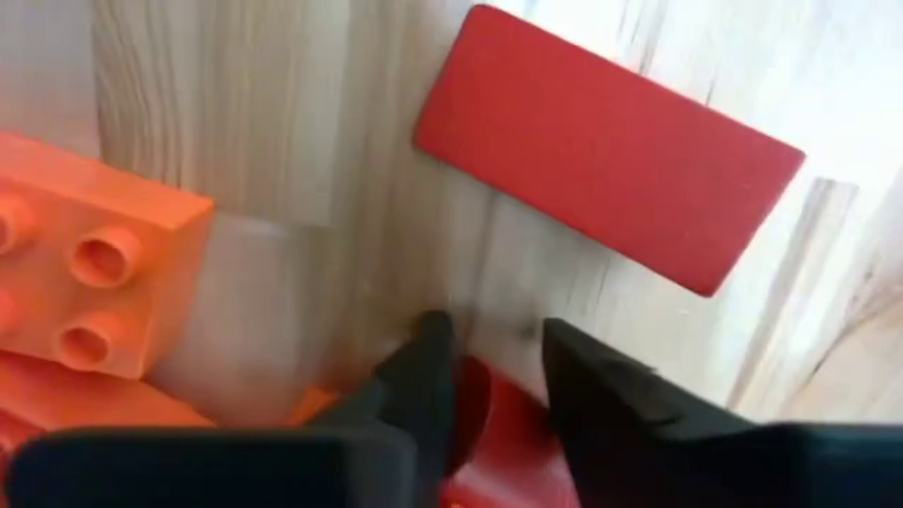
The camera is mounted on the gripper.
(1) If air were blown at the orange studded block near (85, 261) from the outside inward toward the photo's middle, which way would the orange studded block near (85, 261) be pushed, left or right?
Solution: right
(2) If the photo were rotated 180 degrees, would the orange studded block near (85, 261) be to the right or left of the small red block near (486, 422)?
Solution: right
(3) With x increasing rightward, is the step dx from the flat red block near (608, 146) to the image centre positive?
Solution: no
